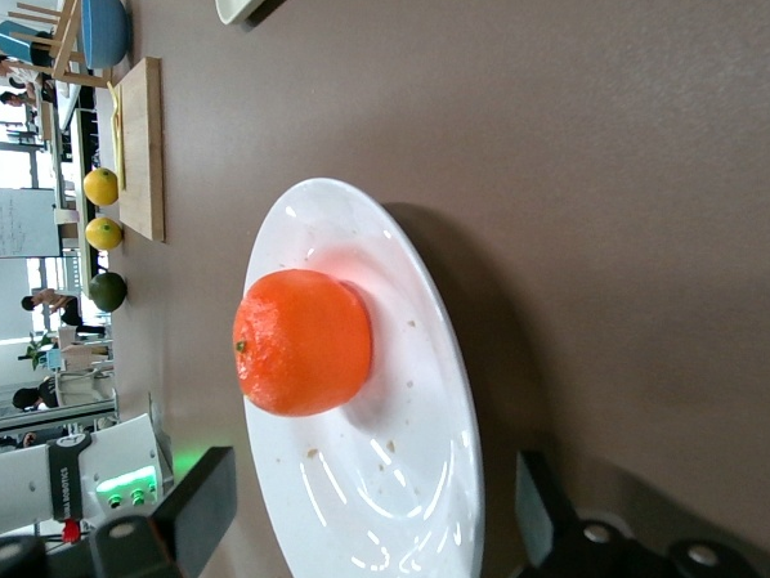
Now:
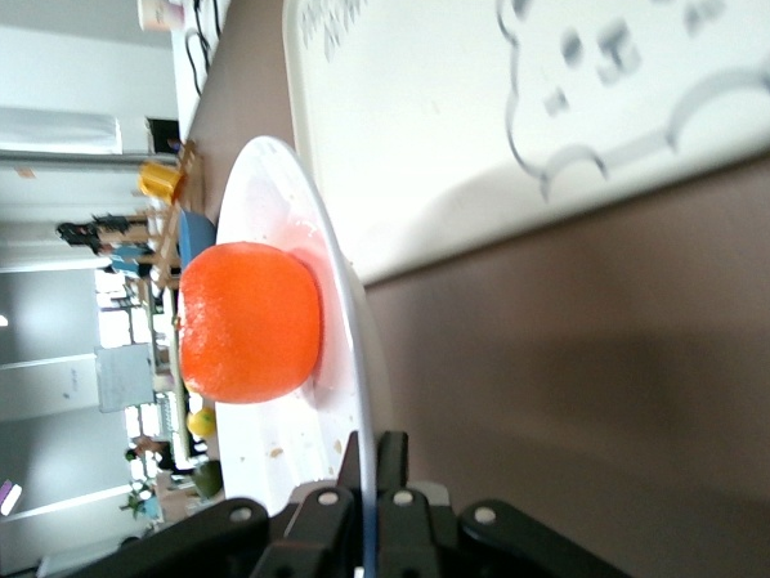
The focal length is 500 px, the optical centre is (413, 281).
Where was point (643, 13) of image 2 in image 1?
out of view
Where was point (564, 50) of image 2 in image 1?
out of view
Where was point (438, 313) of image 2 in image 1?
[330, 2]
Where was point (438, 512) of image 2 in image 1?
on the gripper
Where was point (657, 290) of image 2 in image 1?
out of view
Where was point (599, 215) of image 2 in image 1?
out of view
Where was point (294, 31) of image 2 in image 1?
out of view
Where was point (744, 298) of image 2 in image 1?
out of view
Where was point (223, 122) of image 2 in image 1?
out of view
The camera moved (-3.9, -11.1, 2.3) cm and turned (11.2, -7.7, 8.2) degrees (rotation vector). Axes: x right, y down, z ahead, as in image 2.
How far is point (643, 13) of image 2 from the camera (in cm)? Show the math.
In image 1: out of view, so can't triangulate
Depth by eye: about 15.6 cm
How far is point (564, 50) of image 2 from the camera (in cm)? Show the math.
In image 1: out of view, so can't triangulate
Depth by eye: about 18.3 cm
